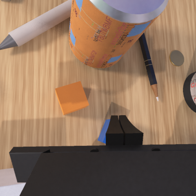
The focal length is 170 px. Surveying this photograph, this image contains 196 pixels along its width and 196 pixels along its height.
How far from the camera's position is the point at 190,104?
0.237 metres

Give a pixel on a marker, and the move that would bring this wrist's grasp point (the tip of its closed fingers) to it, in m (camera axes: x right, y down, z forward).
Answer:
(36, 26), offset (-0.086, -0.100, 0.050)

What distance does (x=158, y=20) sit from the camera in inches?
10.04

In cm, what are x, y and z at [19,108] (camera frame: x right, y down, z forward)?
(-8.6, 1.2, 19.6)

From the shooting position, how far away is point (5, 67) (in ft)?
0.655

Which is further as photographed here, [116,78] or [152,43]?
[152,43]

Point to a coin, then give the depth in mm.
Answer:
(176, 58), 249 mm

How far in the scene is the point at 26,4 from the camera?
0.708ft

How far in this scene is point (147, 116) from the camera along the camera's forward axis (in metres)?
0.227

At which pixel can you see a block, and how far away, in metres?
[71,97], 0.182 metres

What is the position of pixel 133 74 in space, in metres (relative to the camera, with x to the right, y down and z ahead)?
(0.048, -0.032, 0.232)

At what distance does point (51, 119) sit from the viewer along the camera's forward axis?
201 millimetres

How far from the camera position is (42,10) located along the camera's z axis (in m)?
0.219

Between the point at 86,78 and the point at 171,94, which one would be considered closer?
the point at 86,78

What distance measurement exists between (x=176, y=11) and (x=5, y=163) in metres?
0.311

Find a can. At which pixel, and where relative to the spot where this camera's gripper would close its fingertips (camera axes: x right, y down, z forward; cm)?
(109, 28), offset (-0.9, -7.2, -1.8)

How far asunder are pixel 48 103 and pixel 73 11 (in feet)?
0.340

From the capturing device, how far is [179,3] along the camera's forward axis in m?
0.269

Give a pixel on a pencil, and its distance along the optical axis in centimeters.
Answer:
(148, 65), 22.8 centimeters

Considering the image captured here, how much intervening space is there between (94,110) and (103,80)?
4.1cm

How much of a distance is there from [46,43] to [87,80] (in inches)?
2.64
